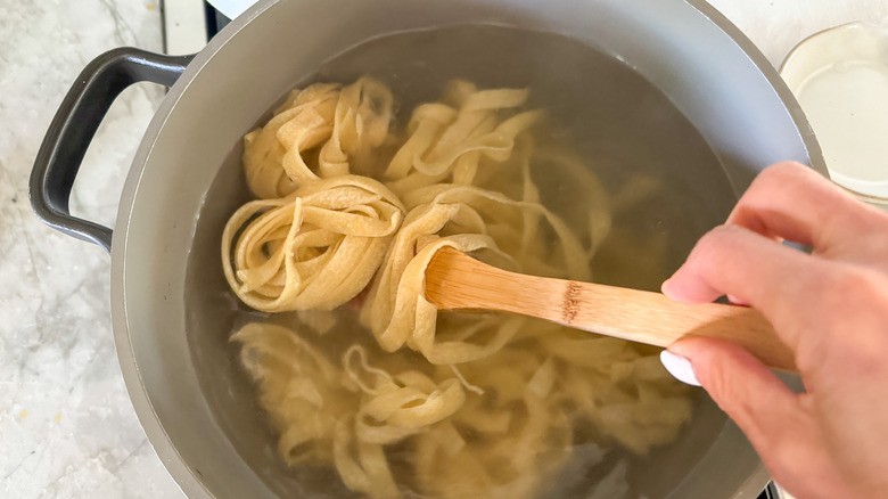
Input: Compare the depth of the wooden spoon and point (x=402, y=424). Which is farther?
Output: point (x=402, y=424)
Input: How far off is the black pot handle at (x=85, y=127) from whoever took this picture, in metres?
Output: 0.348 metres
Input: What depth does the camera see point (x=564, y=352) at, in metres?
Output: 0.389 metres
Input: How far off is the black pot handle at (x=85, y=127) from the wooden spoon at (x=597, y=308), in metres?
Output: 0.224 metres
